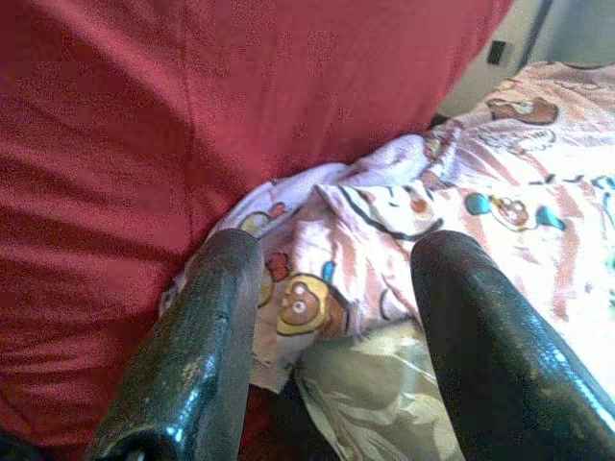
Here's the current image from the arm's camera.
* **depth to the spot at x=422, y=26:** 55 cm
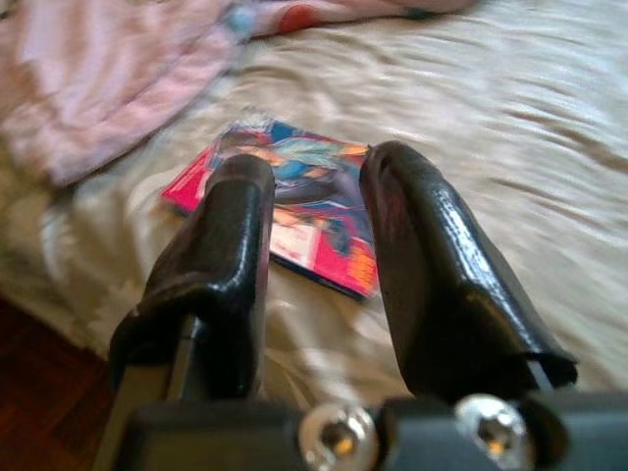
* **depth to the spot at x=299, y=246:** 33 cm
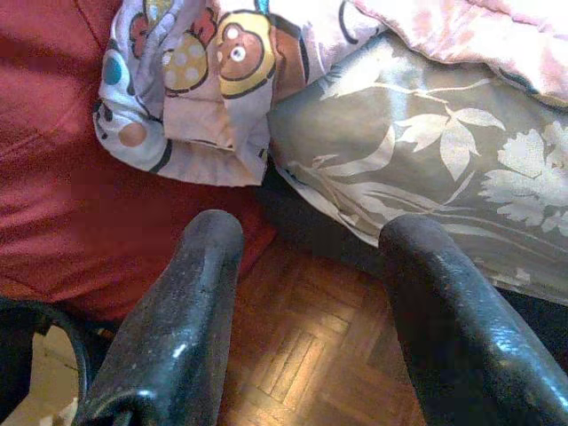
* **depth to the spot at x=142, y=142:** 41 cm
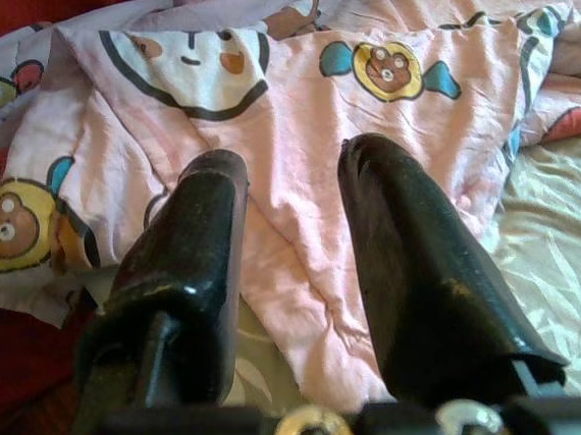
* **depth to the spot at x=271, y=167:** 35 cm
